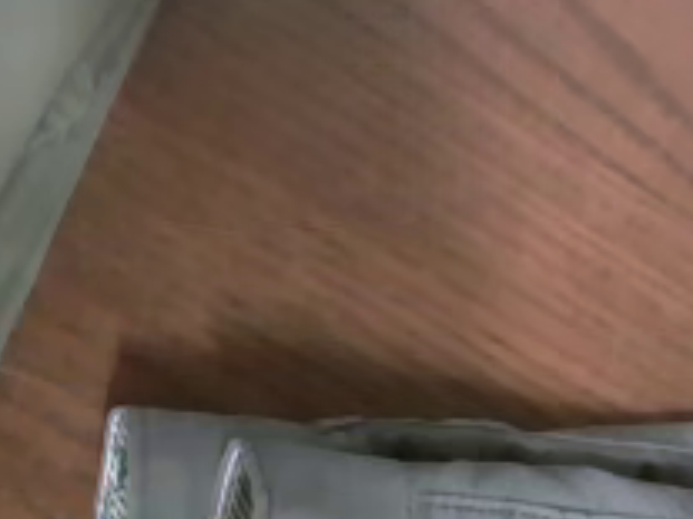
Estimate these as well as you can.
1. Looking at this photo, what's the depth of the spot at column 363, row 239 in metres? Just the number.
0.285
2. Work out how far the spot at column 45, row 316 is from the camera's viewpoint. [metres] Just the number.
0.245
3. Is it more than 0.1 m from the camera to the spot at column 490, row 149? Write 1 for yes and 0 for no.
1
